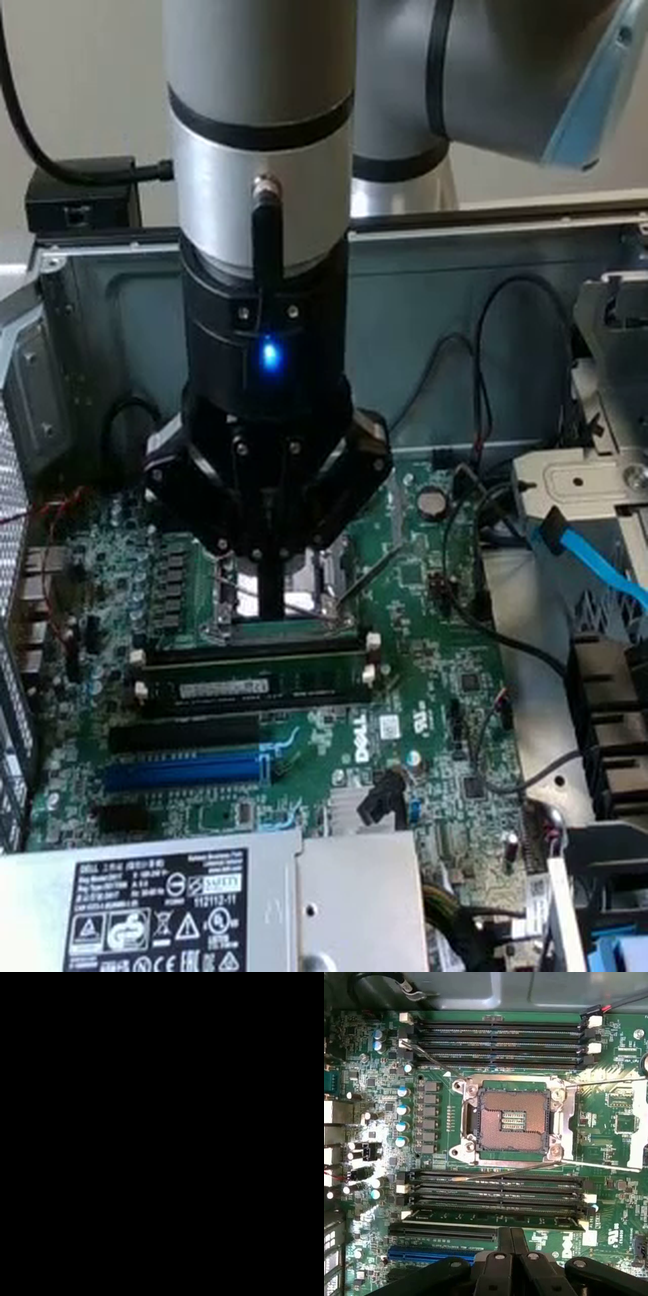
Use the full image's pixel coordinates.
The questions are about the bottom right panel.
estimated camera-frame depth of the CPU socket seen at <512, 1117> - 221 millimeters
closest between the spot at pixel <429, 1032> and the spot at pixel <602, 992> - the spot at pixel <602, 992>
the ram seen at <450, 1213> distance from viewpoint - 218 millimeters
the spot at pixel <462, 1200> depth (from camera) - 224 millimeters
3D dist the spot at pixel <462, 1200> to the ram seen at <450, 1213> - 14 millimeters
